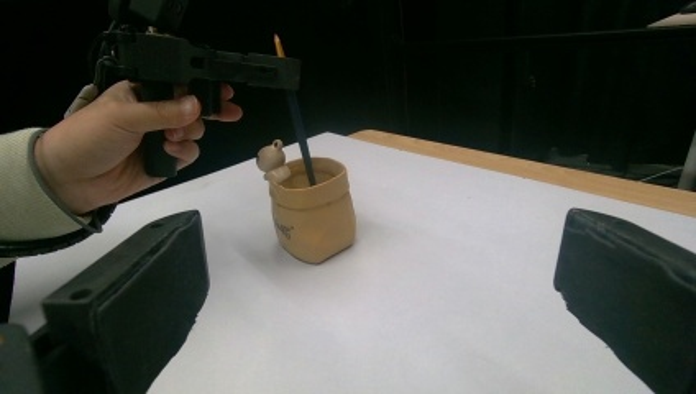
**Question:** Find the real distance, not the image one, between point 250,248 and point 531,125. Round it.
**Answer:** About 151 cm, straight-line.

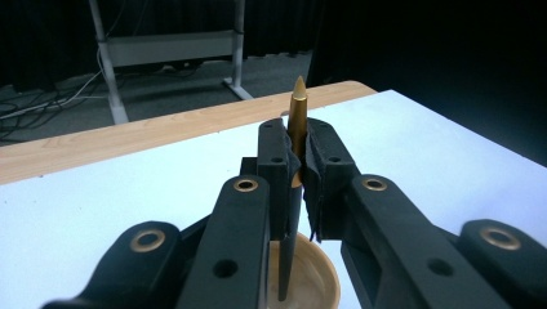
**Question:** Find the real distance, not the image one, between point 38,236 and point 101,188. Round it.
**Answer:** About 6 cm, straight-line.

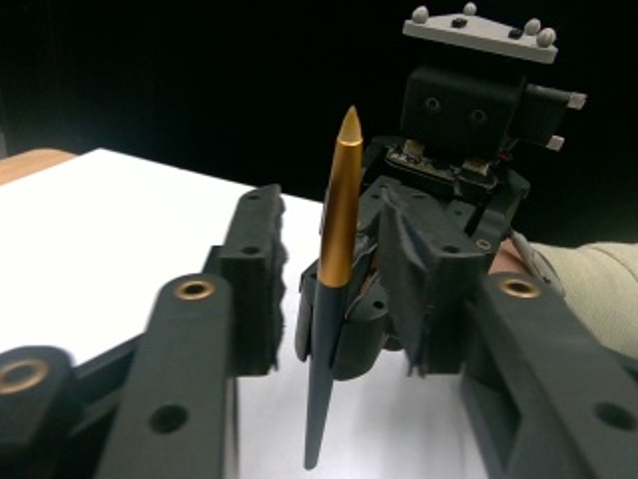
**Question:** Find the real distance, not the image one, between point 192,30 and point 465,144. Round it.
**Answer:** About 100 cm, straight-line.

